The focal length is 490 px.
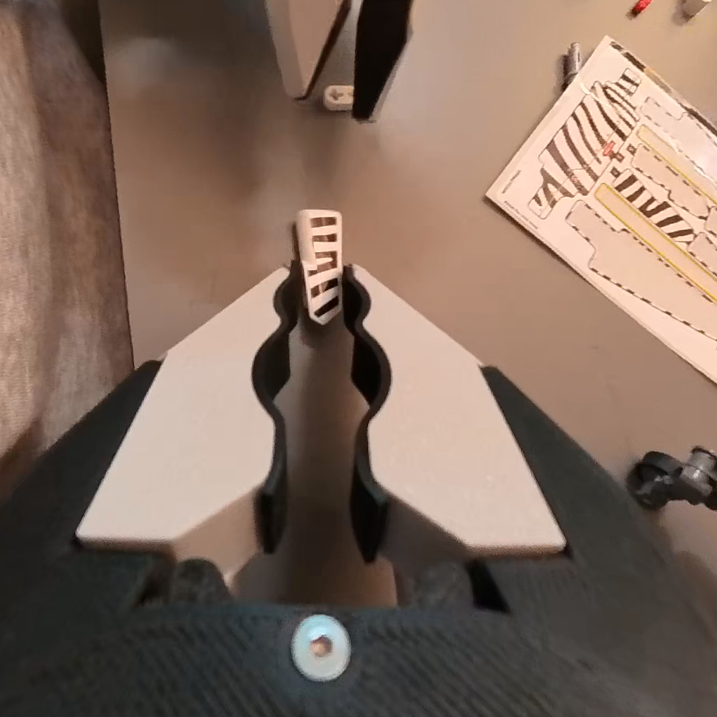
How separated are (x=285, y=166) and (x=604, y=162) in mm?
125

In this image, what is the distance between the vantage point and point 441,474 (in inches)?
2.99

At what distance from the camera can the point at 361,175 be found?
6.54 inches

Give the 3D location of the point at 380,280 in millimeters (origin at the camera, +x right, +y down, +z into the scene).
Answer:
(7, -27, 162)

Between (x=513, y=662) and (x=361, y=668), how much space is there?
0.015 meters

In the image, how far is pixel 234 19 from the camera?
0.164 m

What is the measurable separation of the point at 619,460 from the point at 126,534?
0.159m

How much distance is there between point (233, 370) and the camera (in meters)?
0.091

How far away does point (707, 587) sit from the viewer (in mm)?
172

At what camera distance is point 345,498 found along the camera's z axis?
0.480ft

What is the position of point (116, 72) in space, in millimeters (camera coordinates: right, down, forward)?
(-81, -96, 148)

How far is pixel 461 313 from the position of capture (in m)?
0.167

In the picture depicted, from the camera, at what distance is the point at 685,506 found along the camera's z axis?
0.577 ft

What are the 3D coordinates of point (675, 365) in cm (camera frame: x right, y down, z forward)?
(11.3, 0.1, 18.6)

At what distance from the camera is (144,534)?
6.5 cm
